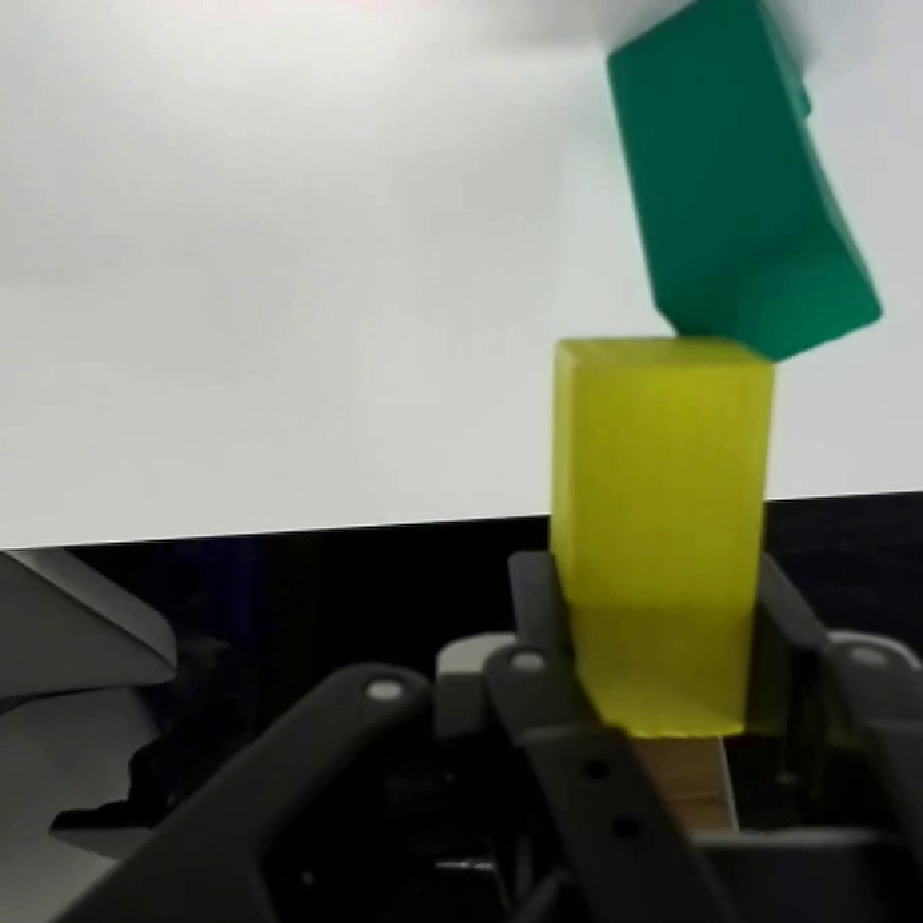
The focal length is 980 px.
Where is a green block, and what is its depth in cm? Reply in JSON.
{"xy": [714, 174], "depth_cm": 16.2}
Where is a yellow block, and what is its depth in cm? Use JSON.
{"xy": [670, 507], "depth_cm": 14.4}
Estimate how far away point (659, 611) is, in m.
0.148
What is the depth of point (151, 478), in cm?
31.0
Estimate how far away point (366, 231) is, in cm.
22.3
